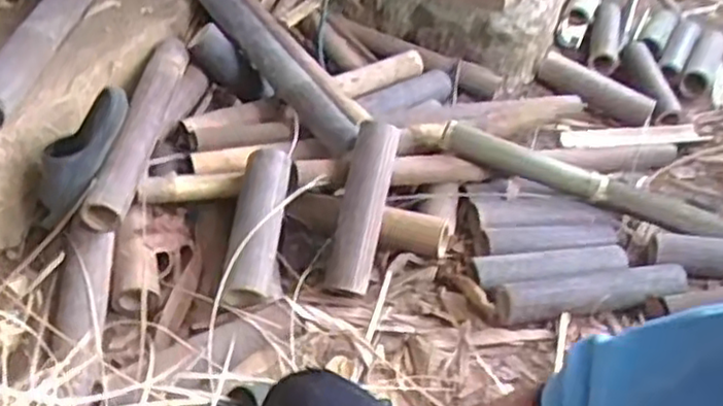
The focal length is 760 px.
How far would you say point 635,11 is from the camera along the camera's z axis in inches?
97.99

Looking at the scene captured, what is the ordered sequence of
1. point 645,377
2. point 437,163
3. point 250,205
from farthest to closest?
1. point 437,163
2. point 250,205
3. point 645,377

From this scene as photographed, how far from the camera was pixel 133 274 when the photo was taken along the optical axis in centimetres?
125.0

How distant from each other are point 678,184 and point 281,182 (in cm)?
97.9

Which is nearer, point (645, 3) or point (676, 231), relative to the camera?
point (676, 231)

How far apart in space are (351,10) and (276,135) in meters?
0.53

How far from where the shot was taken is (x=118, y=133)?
126.8 centimetres

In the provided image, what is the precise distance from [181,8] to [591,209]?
3.146ft

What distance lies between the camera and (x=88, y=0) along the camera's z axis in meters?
1.52

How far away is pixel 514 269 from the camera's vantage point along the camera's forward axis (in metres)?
1.41

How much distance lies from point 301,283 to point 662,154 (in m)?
1.03

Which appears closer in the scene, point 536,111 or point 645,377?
point 645,377

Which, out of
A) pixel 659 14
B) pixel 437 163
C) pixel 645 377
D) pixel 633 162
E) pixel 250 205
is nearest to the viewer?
pixel 645 377

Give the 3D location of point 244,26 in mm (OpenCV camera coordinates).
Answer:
(-246, -371, 1589)

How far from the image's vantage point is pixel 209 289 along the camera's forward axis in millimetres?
1287

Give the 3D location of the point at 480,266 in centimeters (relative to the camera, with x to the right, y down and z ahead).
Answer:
(22.1, 11.8, 140.8)

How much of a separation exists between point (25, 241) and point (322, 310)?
1.735ft

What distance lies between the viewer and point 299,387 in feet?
2.12

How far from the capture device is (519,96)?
6.208 ft

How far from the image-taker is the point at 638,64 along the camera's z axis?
2177 millimetres

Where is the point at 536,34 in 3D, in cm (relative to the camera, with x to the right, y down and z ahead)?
(44.5, -42.9, 192.9)

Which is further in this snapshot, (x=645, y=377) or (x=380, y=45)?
(x=380, y=45)

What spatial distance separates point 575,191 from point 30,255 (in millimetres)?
1059
